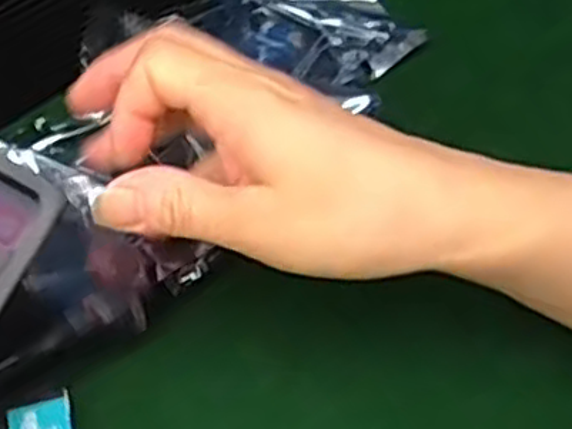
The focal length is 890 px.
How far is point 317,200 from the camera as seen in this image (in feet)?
0.922

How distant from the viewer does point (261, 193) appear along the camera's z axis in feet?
0.926

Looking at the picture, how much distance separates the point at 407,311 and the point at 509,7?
0.182m

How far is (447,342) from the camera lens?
0.353 m

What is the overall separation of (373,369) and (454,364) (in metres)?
0.030

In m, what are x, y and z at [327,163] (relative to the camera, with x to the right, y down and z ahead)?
(0.012, -0.016, 0.280)

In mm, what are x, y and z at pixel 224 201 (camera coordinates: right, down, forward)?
(-20, -4, 284)

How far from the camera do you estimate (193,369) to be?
1.148ft

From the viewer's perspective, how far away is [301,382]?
34.8cm

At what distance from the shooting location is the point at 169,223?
289 millimetres

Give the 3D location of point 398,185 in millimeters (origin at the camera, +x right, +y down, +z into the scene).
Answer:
(34, -9, 282)

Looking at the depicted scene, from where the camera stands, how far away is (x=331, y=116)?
0.288m

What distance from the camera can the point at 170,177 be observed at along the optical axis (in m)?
0.291

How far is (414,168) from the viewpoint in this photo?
28.7cm
